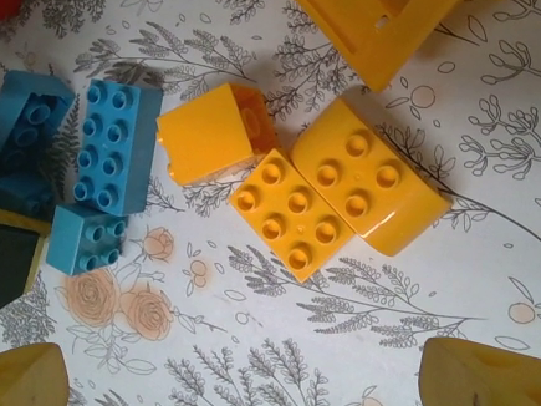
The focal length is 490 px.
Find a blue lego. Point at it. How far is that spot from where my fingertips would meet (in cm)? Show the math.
Where the fingertips would meet: at (243, 362), depth ≈ 9.3 cm
Blue lego: at (118, 128), depth ≈ 22.9 cm
Ahead = object depth - fingertip depth = 22.9 - 9.3 = 13.6 cm
Right of the fingertips ≈ -5.7 cm
Down from the fingertips ≈ -5.9 cm
Distance = sqrt(ahead^2 + right^2 + down^2) = sqrt(13.6^2 + (-5.7)^2 + (-5.9)^2) = 15.9 cm
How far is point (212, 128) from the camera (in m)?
0.199
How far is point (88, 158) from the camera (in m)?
0.239
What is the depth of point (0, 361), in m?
0.083
